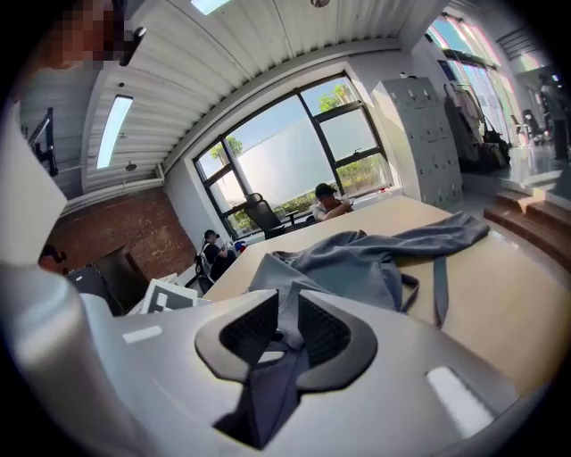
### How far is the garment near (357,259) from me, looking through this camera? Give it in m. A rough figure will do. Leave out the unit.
0.3

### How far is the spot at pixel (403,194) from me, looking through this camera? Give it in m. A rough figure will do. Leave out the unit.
1.7

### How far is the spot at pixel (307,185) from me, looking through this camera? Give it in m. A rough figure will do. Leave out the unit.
2.3

